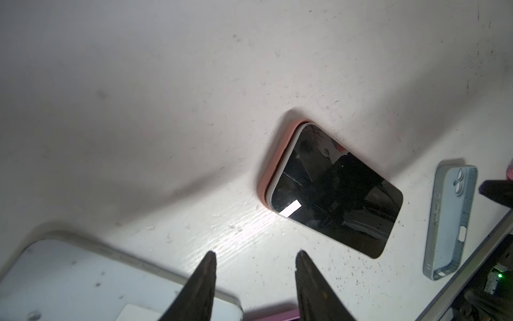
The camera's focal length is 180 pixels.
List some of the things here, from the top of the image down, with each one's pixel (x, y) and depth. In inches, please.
- black smartphone: [316, 183]; 5.9 in
- pink phone case: [262, 187]; 5.7 in
- light blue phone case: [454, 188]; 9.6 in

